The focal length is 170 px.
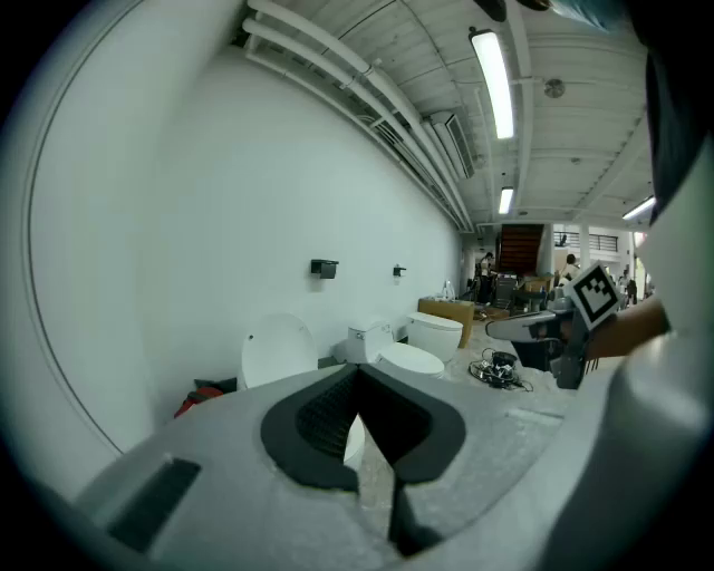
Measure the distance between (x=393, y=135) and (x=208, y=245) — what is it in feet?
7.027

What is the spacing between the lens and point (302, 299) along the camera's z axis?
1175 mm

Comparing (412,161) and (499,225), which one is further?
(499,225)

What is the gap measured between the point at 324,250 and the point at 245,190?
2.232 feet

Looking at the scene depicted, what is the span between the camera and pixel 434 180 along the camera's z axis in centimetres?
233.7

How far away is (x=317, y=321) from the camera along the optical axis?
1278 millimetres

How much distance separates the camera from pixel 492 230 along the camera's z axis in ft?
15.670

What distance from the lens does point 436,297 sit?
276.0 cm

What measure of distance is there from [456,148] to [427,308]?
7.746 feet

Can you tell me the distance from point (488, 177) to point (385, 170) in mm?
2200

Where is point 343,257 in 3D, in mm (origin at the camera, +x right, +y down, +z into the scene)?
(-123, -217, 1426)

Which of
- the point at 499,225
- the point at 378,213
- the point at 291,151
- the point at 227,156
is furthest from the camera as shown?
the point at 499,225

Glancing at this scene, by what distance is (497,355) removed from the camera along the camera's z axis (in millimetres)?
1486

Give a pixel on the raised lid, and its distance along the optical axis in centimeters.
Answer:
[278,349], 71.9 centimeters

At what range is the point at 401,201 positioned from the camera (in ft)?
6.870

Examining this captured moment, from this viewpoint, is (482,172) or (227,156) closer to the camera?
(227,156)

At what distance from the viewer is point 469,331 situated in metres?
2.281

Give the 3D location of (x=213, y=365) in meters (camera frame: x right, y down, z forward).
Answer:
(-0.831, 0.481, 0.740)
